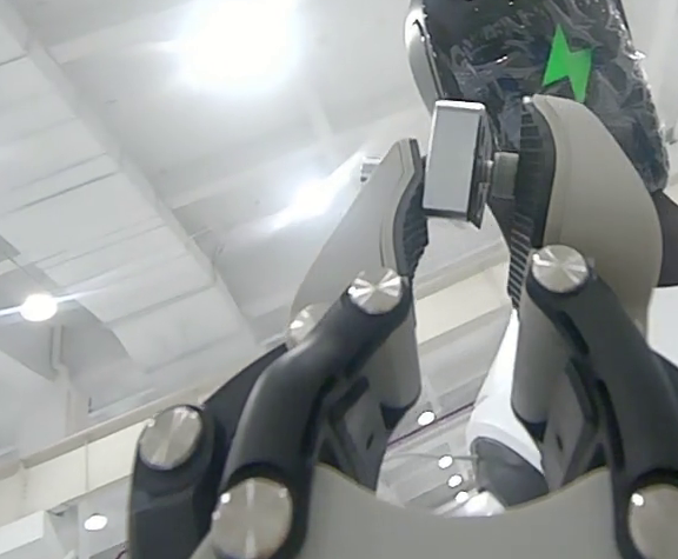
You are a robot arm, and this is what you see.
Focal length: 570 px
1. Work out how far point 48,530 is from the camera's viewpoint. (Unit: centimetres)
449.6 centimetres
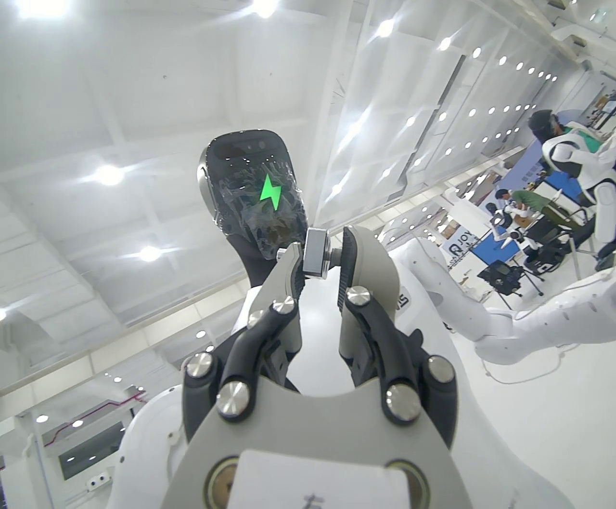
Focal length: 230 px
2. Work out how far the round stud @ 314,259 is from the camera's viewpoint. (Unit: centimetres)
11.9 centimetres
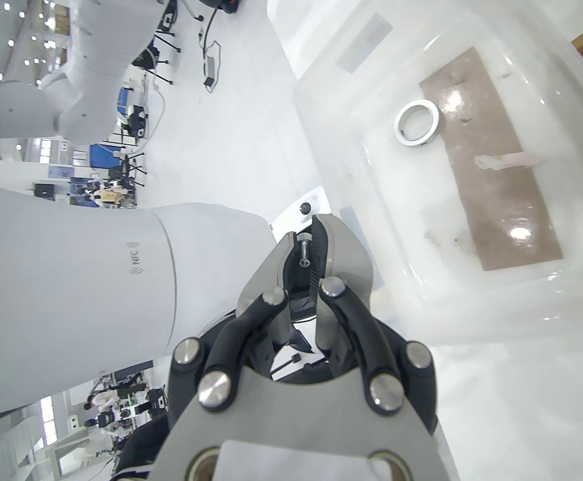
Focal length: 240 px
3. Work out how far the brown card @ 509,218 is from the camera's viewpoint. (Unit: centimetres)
20.0 centimetres
